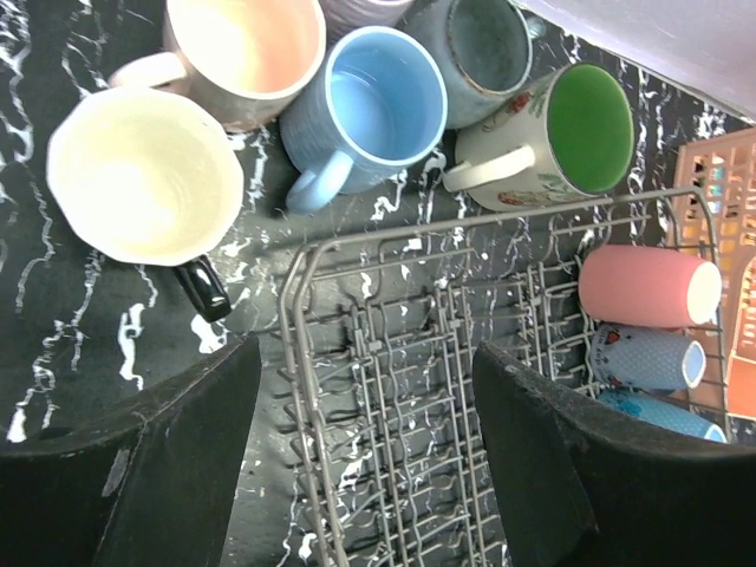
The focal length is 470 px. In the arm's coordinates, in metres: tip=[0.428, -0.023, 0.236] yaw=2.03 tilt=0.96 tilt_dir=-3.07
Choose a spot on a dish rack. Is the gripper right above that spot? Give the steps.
Dish rack: pixel (386, 312)
Going straight down, the gripper lands at: (228, 308)
Gap right in the picture ≈ 0.133 m
Gap up in the picture ≈ -0.007 m
Picture right, in the arm's axes = (cos(yaw), sin(yaw)) = (cos(2.03), sin(2.03)) = (-0.443, 0.896)
Picture up, in the arm's axes = (-sin(yaw), cos(yaw)) = (-0.896, -0.443)
Move = gap right × picture right + gap up × picture up = 0.133 × (-0.443, 0.896) + (-0.007) × (-0.896, -0.443) = (-0.053, 0.122) m
Target = tip + move = (0.428, -0.023) + (-0.053, 0.122) = (0.375, 0.099) m
Distance to move = √((-0.053)² + 0.122²) = 0.133 m
Lined up (within 0.02 m)? 0.133 ≥ 0.02, so no
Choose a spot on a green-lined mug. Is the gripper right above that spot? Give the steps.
Green-lined mug: pixel (568, 105)
Going straight down, the gripper lands at: (228, 308)
Gap right in the picture ≈ 0.251 m
Gap up in the picture ≈ 0.164 m
Picture right, in the arm's axes = (cos(yaw), sin(yaw)) = (cos(2.03), sin(2.03)) = (-0.443, 0.896)
Picture up, in the arm's axes = (-sin(yaw), cos(yaw)) = (-0.896, -0.443)
Move = gap right × picture right + gap up × picture up = 0.251 × (-0.443, 0.896) + 0.164 × (-0.896, -0.443) = (-0.258, 0.152) m
Target = tip + move = (0.428, -0.023) + (-0.258, 0.152) = (0.170, 0.129) m
Distance to move = √((-0.258)² + 0.152²) = 0.299 m
Lined up (within 0.02 m)? 0.299 ≥ 0.02, so no
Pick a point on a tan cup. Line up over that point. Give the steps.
Tan cup: pixel (240, 56)
Going straight down, the gripper lands at: (228, 308)
Gap right in the picture ≈ 0.005 m
Gap up in the picture ≈ 0.182 m
Picture right, in the arm's axes = (cos(yaw), sin(yaw)) = (cos(2.03), sin(2.03)) = (-0.443, 0.896)
Picture up, in the arm's axes = (-sin(yaw), cos(yaw)) = (-0.896, -0.443)
Move = gap right × picture right + gap up × picture up = 0.005 × (-0.443, 0.896) + 0.182 × (-0.896, -0.443) = (-0.165, -0.076) m
Target = tip + move = (0.428, -0.023) + (-0.165, -0.076) = (0.263, -0.099) m
Distance to move = √((-0.165)² + (-0.076)²) = 0.182 m
Already lined up (within 0.02 m)? 0.182 ≥ 0.02, so no
